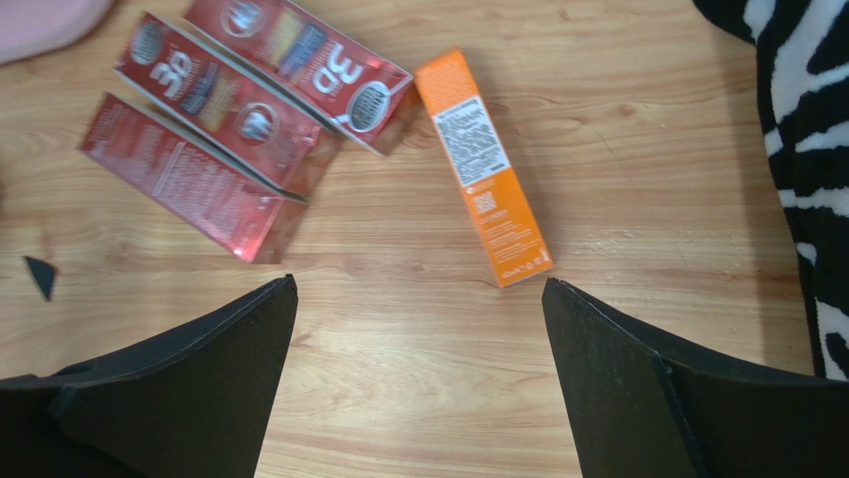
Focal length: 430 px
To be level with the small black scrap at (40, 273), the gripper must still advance 150 millimeters.
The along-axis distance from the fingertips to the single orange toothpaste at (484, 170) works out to 129 millimeters.
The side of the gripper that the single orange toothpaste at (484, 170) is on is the right.
